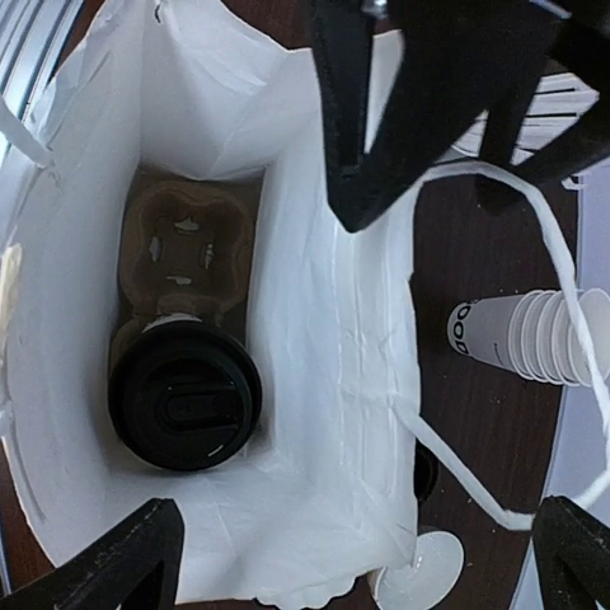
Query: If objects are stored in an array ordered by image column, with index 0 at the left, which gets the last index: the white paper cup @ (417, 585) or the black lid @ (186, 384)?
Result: the white paper cup
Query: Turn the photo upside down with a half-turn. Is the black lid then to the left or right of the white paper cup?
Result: right
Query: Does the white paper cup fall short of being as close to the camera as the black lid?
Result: yes
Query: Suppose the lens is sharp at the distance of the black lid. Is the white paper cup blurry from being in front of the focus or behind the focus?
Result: behind the focus
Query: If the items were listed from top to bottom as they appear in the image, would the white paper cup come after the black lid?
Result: yes
